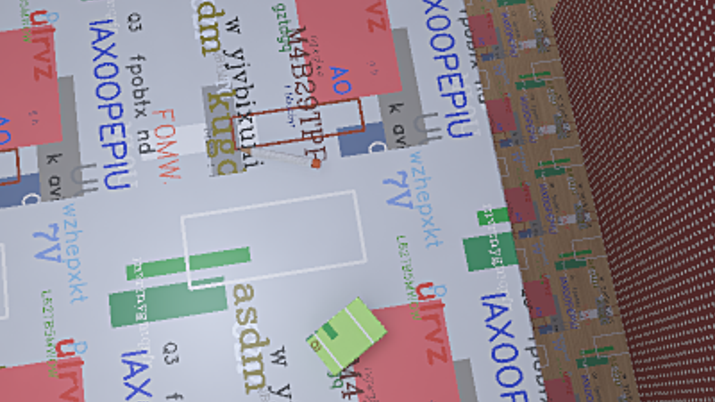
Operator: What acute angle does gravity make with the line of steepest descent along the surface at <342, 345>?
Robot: 90°
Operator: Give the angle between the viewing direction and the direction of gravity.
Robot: 16°
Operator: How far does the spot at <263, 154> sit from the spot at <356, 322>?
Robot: 0.19 m
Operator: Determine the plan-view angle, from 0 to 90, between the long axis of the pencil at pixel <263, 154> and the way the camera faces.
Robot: 81°
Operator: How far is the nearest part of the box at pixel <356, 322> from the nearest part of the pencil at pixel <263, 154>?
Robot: 0.14 m
